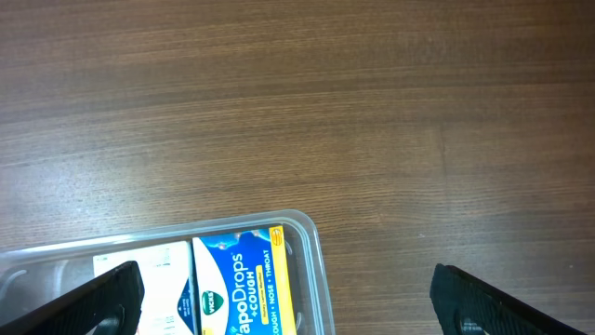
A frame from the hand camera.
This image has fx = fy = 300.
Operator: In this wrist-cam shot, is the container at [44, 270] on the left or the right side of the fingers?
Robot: Left
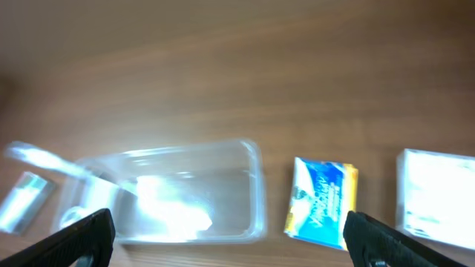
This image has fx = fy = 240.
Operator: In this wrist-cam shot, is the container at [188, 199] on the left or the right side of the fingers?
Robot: Left
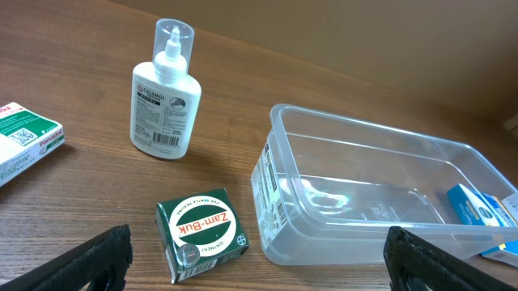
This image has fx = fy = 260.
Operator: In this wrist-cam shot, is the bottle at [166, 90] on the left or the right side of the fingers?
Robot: Left
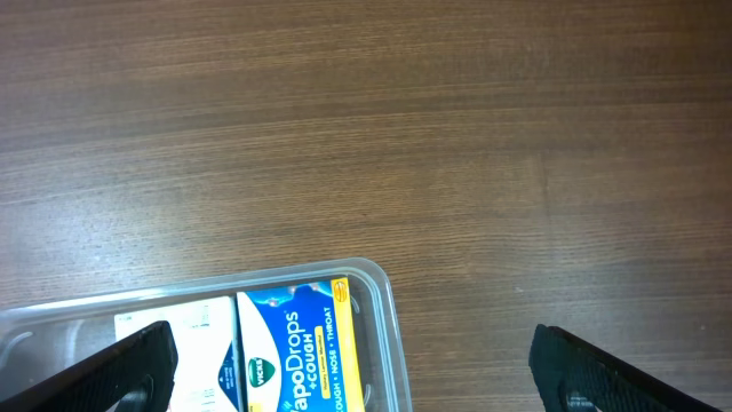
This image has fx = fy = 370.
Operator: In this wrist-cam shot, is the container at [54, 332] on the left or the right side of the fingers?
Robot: Left
